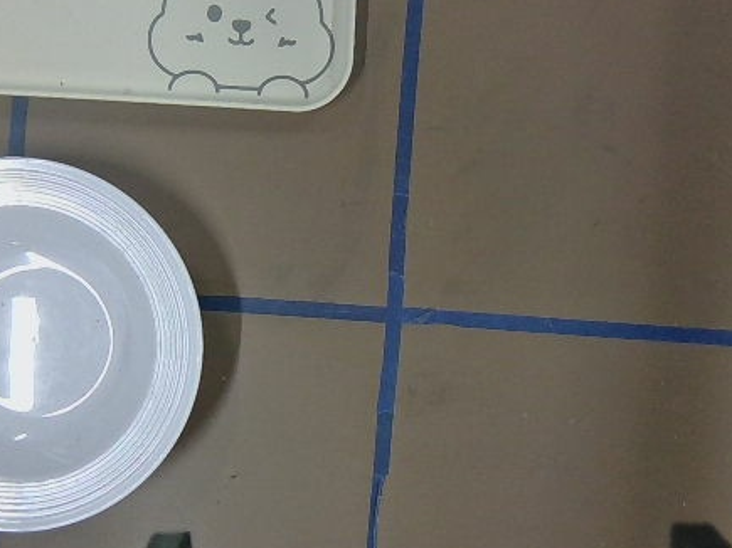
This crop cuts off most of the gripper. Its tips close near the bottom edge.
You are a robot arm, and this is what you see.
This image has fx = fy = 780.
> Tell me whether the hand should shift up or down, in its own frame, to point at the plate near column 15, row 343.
Down.
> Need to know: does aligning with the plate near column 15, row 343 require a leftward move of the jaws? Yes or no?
yes
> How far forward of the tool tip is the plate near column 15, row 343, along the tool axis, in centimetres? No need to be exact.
33 cm forward.
